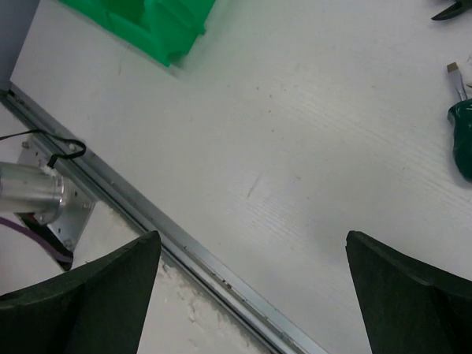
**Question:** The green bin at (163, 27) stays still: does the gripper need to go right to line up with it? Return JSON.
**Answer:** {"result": false}

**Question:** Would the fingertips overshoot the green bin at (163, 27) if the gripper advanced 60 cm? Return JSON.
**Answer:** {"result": true}

